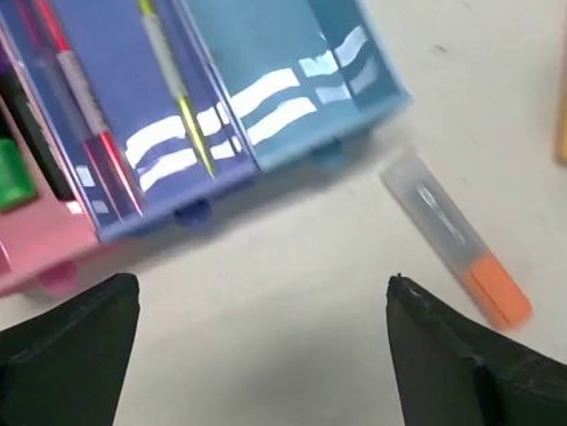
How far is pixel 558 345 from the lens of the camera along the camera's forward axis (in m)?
0.31

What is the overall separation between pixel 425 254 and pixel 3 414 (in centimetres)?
25.8

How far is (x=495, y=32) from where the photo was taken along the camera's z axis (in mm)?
311

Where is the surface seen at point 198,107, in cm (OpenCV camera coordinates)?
(-4.8, -6.0, 29.7)

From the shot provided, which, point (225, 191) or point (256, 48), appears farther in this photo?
point (256, 48)

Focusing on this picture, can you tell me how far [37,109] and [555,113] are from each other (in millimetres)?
281

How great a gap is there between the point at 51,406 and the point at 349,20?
223 millimetres

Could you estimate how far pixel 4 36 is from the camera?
0.735ft

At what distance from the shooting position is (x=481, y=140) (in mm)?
308

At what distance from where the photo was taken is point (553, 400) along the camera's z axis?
62mm

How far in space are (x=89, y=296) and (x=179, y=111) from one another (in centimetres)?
19.2

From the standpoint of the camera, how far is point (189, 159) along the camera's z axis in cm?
29.6

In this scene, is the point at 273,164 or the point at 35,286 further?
the point at 35,286

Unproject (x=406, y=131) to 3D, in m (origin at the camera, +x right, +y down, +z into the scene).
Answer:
(0.072, -0.047, 0.306)

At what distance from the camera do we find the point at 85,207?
225 millimetres

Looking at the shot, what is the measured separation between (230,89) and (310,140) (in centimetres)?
9.0

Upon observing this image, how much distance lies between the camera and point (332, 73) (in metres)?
0.30

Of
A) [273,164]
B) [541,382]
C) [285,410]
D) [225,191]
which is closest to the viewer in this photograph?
[541,382]

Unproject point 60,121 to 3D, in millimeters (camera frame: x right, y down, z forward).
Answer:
(-104, -42, 243)

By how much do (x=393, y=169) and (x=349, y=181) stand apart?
0.084 ft

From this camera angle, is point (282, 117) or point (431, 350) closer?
point (431, 350)

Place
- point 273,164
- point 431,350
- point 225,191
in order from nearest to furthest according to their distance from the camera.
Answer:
1. point 431,350
2. point 273,164
3. point 225,191

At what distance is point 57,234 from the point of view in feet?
0.95
